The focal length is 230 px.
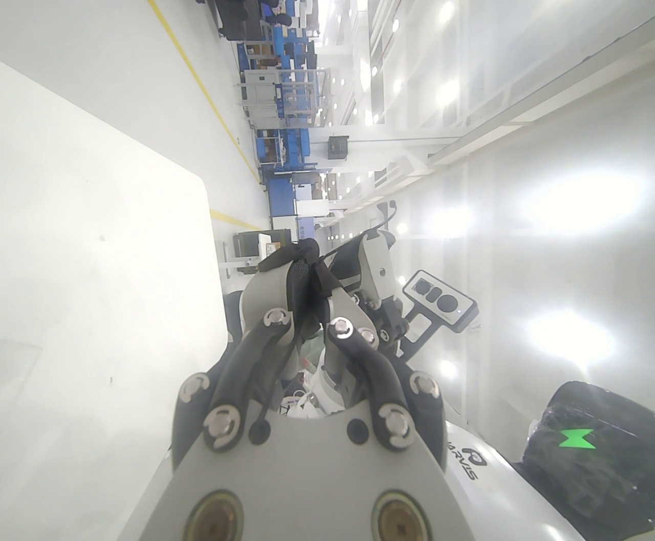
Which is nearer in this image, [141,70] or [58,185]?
[58,185]

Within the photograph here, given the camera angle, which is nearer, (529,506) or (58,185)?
(58,185)

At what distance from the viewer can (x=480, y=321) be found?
4286mm

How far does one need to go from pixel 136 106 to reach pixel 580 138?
4794 millimetres

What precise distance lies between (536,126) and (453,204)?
1603 millimetres

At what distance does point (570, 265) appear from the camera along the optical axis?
3.077m

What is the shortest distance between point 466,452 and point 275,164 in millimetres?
6400

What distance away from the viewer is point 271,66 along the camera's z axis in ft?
15.337

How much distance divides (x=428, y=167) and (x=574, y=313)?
3749mm

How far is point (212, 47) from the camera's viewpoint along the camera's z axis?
10.211 feet

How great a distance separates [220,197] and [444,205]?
4490mm

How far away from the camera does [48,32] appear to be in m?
0.945

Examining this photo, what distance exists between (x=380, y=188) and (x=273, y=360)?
679.4 cm

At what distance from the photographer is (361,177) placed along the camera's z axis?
22.648ft

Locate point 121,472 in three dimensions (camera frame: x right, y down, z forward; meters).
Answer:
(-0.286, 0.299, 0.336)

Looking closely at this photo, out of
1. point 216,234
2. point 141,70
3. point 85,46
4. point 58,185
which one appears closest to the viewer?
point 58,185

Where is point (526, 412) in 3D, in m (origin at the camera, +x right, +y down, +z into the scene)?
(3.373, 2.284, 3.642)

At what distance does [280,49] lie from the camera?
14.799ft

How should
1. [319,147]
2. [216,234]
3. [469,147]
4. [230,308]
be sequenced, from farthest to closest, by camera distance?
[319,147], [469,147], [216,234], [230,308]

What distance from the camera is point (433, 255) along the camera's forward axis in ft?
17.025

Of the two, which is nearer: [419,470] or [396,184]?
[419,470]

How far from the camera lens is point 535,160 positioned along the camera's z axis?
3379 mm

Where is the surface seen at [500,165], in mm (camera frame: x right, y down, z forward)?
(3118, -1729, 3832)
